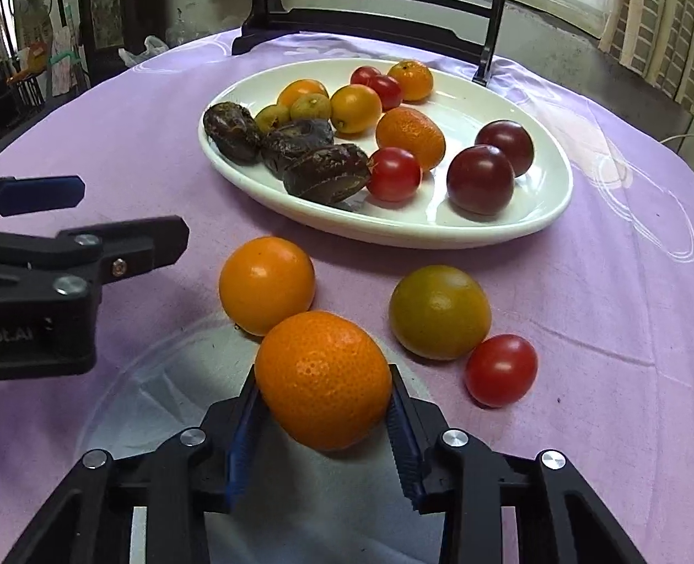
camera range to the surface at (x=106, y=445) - 99 mm
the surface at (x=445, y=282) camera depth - 122 mm
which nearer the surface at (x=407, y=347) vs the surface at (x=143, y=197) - the surface at (x=407, y=347)
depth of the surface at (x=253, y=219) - 177 mm
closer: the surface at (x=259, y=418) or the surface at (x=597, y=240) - the surface at (x=259, y=418)
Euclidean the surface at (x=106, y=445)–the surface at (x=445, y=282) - 149 mm
